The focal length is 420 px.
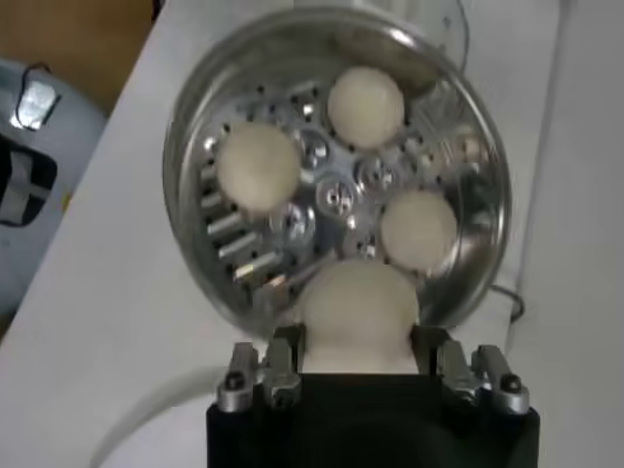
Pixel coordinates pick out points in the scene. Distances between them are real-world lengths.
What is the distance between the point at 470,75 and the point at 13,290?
99.8 cm

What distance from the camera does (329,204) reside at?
404 mm

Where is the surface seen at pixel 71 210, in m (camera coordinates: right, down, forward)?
(-0.273, -0.027, 0.498)

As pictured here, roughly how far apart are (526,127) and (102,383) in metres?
0.702

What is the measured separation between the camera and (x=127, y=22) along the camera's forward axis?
1.305 meters

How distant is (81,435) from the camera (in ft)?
1.482

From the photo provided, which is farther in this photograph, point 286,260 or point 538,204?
point 538,204

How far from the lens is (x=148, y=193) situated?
20.46 inches

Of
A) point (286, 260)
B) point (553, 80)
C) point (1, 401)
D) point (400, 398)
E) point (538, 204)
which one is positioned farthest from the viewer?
point (553, 80)

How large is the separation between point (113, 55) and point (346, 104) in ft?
3.764

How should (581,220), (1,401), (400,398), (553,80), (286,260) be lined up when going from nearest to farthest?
(400,398)
(286,260)
(1,401)
(581,220)
(553,80)

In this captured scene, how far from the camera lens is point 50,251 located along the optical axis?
1.588ft

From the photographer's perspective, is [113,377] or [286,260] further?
[113,377]

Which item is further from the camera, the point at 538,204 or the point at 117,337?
the point at 538,204

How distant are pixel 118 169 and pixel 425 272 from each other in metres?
0.378

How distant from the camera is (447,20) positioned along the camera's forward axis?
676mm

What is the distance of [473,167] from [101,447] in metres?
0.478

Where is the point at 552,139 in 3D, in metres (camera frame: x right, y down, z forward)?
(0.390, -0.154, 0.658)

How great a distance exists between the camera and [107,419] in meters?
0.460

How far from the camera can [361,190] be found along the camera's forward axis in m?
0.417

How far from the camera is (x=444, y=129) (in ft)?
1.371

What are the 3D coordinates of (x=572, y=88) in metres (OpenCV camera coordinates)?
(0.421, -0.235, 0.653)

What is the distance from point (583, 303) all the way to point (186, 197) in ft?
1.561
